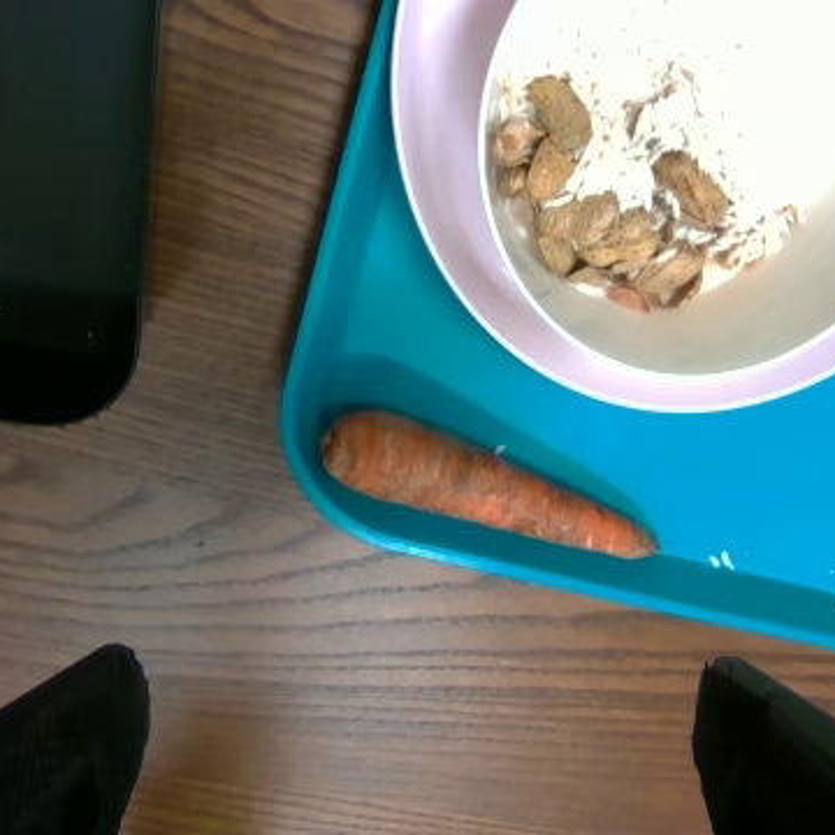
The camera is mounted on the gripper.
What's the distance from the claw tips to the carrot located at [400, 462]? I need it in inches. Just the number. 5.3
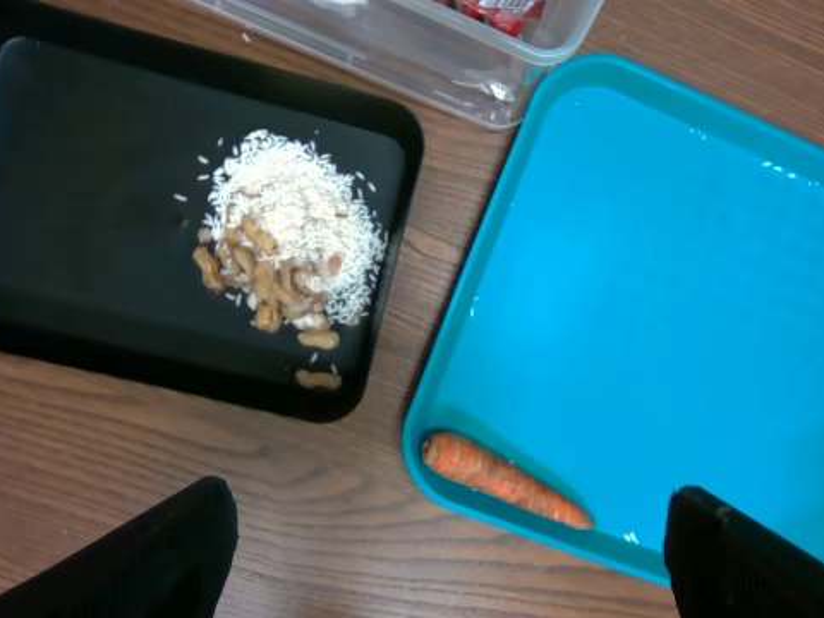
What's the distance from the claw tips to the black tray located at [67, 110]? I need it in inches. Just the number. 14.4
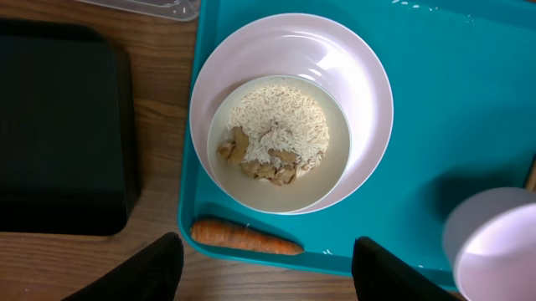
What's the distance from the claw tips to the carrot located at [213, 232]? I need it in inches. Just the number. 7.7
